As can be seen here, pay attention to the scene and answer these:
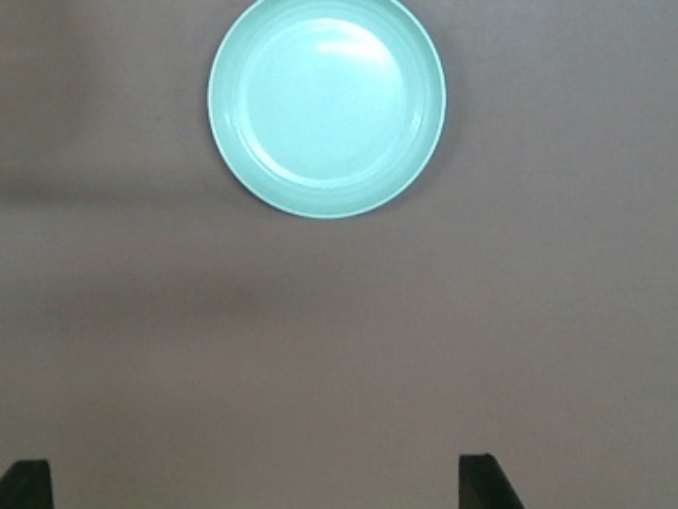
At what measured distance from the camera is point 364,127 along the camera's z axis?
0.59m

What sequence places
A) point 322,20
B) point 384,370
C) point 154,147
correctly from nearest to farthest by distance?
point 322,20, point 154,147, point 384,370

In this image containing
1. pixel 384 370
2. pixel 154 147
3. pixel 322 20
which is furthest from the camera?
pixel 384 370

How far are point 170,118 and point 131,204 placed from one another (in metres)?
0.09

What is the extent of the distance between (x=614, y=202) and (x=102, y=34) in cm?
47.2

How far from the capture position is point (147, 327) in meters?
0.64

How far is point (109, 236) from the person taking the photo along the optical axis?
0.62m

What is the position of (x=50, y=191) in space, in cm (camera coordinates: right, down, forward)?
(-26.2, -5.7, 60.9)

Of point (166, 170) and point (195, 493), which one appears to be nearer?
point (166, 170)

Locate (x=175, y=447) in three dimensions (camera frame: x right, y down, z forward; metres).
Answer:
(-0.161, 0.188, 0.677)

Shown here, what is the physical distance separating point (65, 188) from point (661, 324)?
1.833ft

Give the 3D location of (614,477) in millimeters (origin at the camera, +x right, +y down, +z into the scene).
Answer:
(267, 216, 691)

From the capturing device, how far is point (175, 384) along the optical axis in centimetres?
66.0

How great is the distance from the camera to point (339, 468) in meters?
0.69

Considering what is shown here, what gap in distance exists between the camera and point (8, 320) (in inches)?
25.24

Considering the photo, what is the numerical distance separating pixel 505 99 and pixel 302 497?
42.7cm

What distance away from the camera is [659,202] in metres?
0.62

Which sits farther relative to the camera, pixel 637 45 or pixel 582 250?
pixel 582 250

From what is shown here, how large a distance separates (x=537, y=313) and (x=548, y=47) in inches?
9.36

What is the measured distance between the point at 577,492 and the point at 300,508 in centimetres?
27.2

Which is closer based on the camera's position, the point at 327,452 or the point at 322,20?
the point at 322,20

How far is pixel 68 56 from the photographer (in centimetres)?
57.8

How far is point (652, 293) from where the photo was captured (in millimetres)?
640
